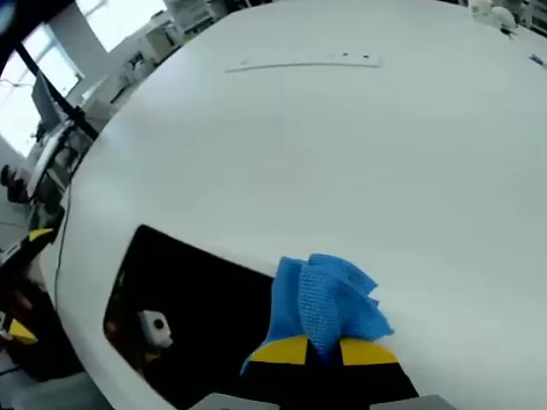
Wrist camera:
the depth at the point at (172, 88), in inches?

20.1 in

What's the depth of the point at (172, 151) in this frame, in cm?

35.2 cm

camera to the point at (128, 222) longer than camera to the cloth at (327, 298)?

Yes

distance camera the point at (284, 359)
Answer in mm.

79 mm

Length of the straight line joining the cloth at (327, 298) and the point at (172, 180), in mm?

279 mm

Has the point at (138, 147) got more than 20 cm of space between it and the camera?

Yes

